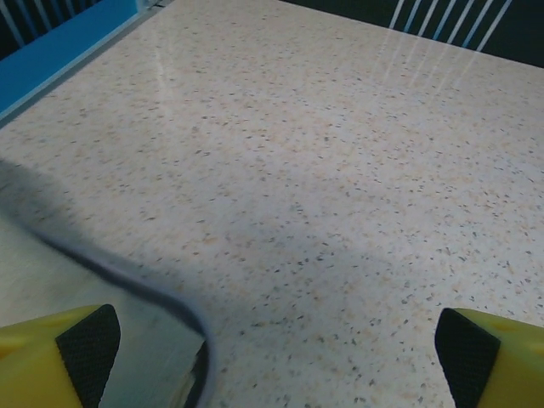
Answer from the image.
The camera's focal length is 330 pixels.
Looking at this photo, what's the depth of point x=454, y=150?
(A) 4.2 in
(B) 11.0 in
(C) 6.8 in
(B) 11.0 in

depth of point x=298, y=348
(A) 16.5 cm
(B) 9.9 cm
(A) 16.5 cm

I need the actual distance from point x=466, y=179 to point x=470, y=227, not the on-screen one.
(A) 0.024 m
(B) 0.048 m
(B) 0.048 m

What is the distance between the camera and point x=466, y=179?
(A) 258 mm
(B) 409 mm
(A) 258 mm

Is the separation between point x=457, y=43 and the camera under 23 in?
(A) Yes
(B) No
(A) Yes

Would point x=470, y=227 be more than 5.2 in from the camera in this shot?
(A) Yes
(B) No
(A) Yes

